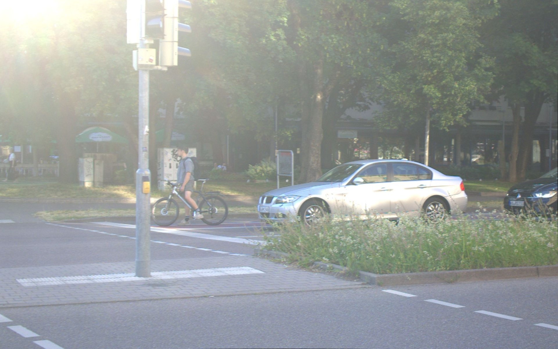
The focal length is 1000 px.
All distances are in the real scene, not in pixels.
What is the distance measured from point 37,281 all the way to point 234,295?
234 centimetres

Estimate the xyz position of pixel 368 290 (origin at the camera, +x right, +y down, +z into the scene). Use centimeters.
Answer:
(95, 123, 1033)

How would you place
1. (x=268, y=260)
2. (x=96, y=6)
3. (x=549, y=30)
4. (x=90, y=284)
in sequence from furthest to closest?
1. (x=549, y=30)
2. (x=96, y=6)
3. (x=268, y=260)
4. (x=90, y=284)

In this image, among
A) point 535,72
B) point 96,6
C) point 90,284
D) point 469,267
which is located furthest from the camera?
point 535,72

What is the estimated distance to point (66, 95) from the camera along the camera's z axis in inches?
1297

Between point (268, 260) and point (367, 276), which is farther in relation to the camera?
point (268, 260)

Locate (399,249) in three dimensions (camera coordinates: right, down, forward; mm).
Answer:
(1368, 878, 11147)

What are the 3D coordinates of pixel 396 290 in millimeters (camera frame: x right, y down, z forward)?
(1245, 1238, 10390)

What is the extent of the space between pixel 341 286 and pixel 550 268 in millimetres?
2589

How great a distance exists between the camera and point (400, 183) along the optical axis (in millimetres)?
20174

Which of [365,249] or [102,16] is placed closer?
[365,249]

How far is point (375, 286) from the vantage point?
415 inches

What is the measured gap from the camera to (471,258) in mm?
11404

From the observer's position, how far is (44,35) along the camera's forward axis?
2872cm

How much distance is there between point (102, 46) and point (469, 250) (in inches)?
727

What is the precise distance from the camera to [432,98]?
30.8 metres

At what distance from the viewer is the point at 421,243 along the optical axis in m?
11.2

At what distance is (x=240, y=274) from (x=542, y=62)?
2468cm

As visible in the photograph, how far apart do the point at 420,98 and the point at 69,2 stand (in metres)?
10.8

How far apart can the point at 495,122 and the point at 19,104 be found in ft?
174

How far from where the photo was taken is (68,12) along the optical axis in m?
28.2

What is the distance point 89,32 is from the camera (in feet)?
92.5

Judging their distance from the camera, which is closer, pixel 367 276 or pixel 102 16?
pixel 367 276
